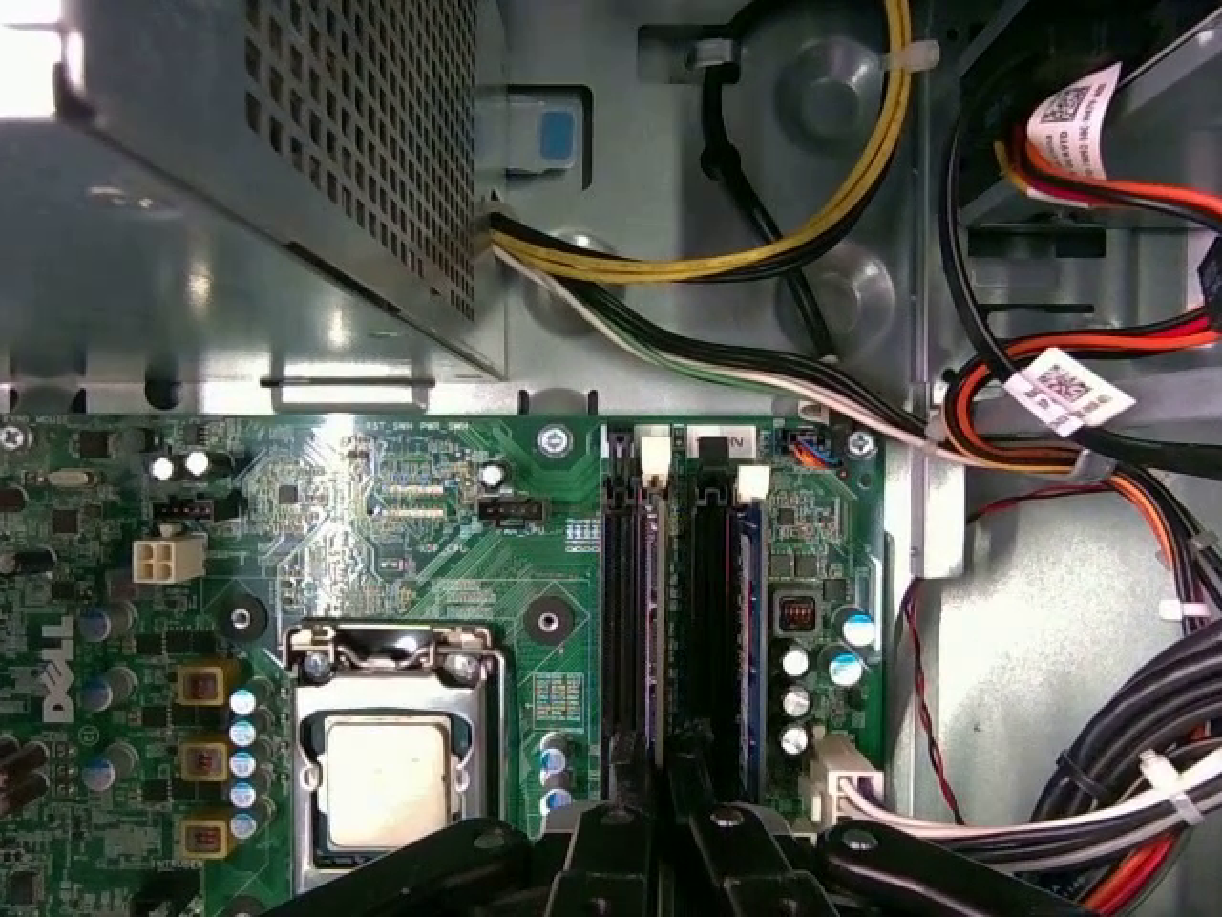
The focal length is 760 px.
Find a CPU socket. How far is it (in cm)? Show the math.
Position in the image: (401, 711)
Edge pixels: (295, 757), (499, 749)
Span in the image = √((499 − 295)² + (757 − 749)²) = 204 px
Physical span ≈ 4.8 cm
Distance from the camera = focal length × physical span ÷ span in the image = 760 × 4.8 ÷ 204 = 17.9 cm
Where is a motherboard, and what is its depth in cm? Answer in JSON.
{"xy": [302, 644], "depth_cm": 18.0}
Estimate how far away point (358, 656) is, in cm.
18.0
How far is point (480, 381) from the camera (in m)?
0.19
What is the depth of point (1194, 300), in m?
0.18
